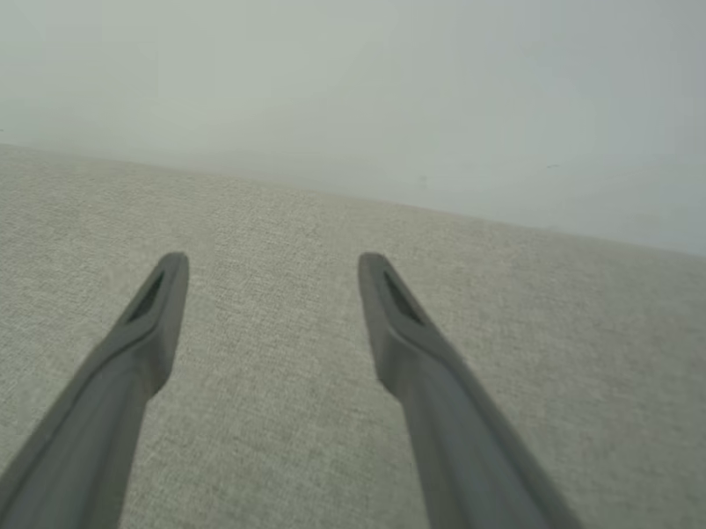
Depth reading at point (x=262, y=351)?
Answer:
Around 7.3 inches.
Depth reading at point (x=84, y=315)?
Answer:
Around 7.5 inches.
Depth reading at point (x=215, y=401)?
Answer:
Around 6.5 inches.
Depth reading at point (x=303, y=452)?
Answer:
Around 6.0 inches.
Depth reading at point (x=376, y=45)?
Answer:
Around 15.5 inches.
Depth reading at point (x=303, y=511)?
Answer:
Around 5.5 inches.
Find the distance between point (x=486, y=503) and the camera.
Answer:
Around 2.5 inches.
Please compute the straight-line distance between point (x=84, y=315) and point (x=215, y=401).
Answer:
Around 3.4 inches.
